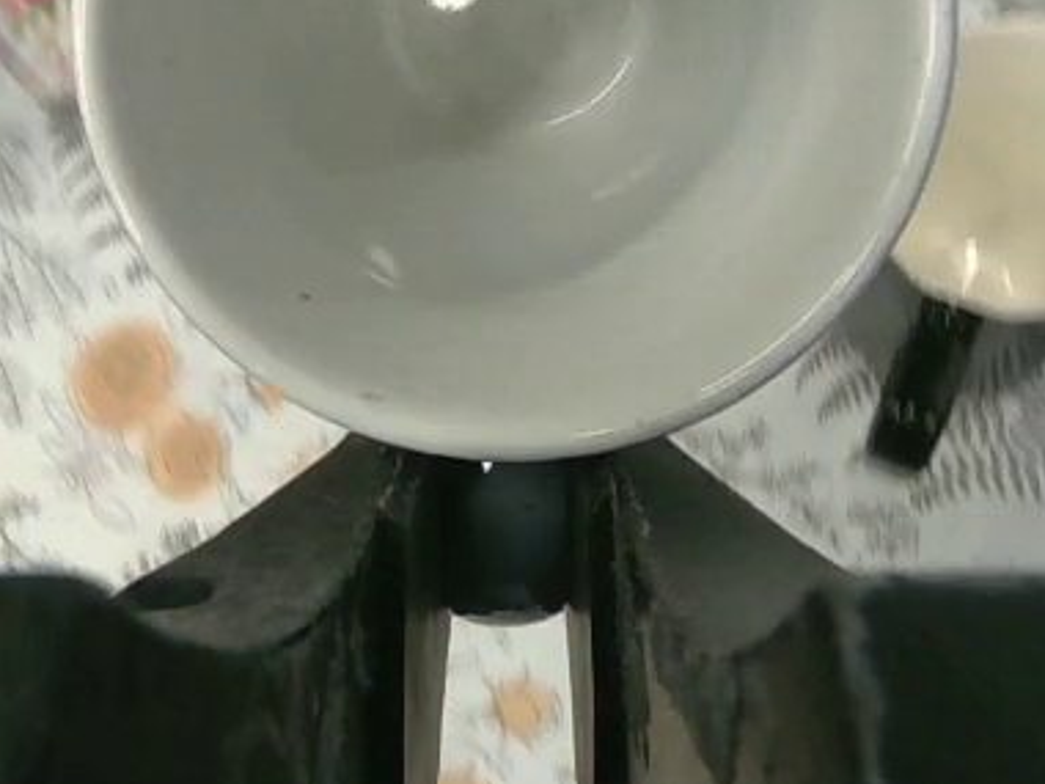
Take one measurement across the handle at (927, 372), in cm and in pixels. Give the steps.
Actual size ~ 4.0 cm
Endpoints: (891, 462), (953, 310)
Apparent size = sqrt((953 - 891)**2 + (462 - 310)**2) = 164 px
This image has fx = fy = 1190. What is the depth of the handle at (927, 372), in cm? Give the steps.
Depth = focal length * actual size / apparent size = 1190 * 4.0 / 164 = 29.0 cm
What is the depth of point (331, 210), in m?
0.11
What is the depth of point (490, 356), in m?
0.11
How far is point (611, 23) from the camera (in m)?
0.13
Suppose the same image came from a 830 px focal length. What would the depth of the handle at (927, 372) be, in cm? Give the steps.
Depth = focal length * actual size / apparent size = 830 * 4.0 / 164 = 20.2 cm
